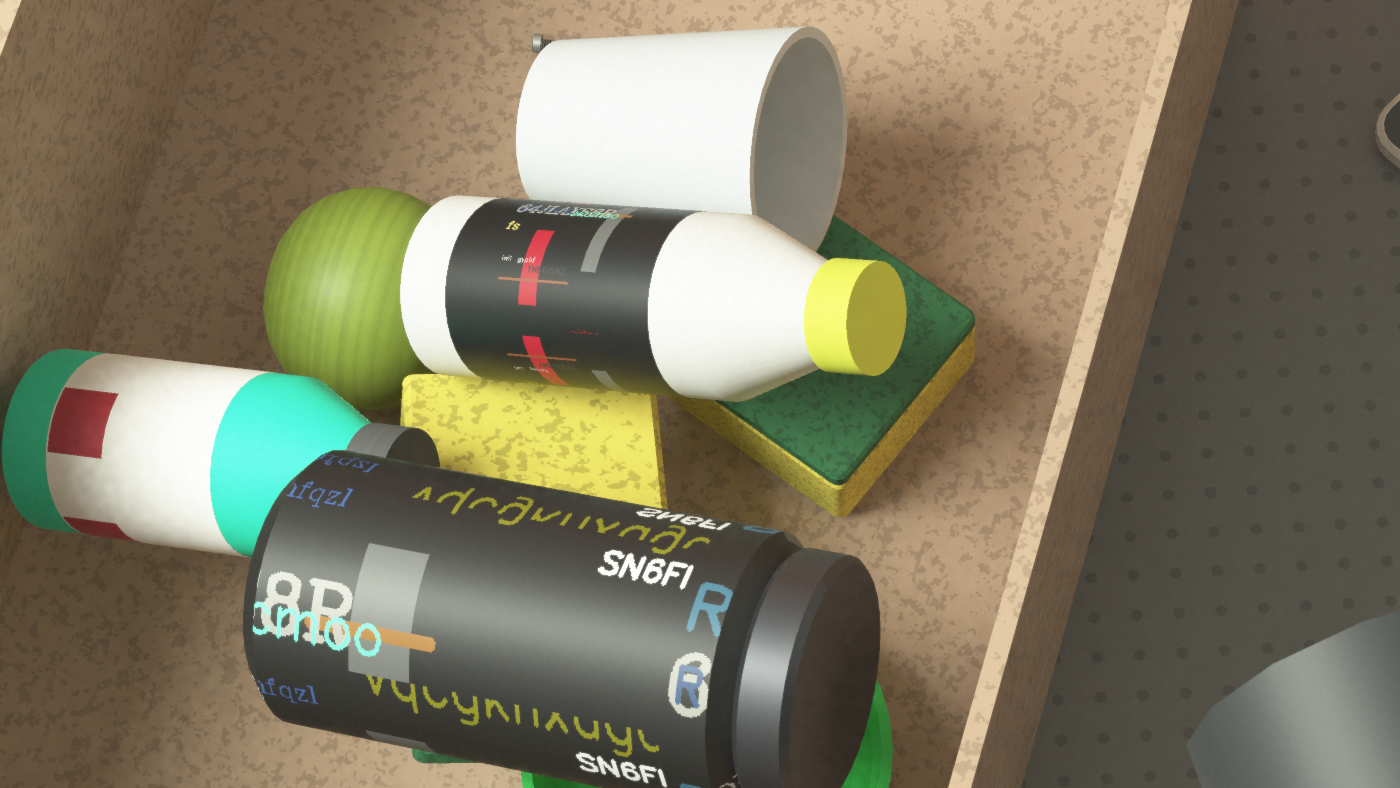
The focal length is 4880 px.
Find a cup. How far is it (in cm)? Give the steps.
Location: (690, 124)
Edges: (524, 86), (846, 145)
Size in pixels = sqrt((846 - 524)^2 + (145 - 86)^2) = 327 px
Real size ≈ 9.4 cm
Distance from the camera = focal length * real size / size in pixels = 4880 * 9.4 / 327 = 140.3 cm
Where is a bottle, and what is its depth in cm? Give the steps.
Location: (638, 299)
Edges: (401, 281), (905, 320)
Size in pixels = sqrt((905 - 401)^2 + (320 - 281)^2) = 506 px
Real size ≈ 14.2 cm
Distance from the camera = focal length * real size / size in pixels = 4880 * 14.2 / 506 = 136.9 cm
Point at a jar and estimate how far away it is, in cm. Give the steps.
Location: (558, 630)
Edges: (247, 577), (873, 692)
Size in pixels = sqrt((873 - 247)^2 + (692 - 577)^2) = 636 px
Real size ≈ 16.0 cm
Distance from the camera = focal length * real size / size in pixels = 4880 * 16.0 / 636 = 122.8 cm
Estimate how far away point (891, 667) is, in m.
1.371
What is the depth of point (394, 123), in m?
1.443
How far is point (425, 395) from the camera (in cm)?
134.2
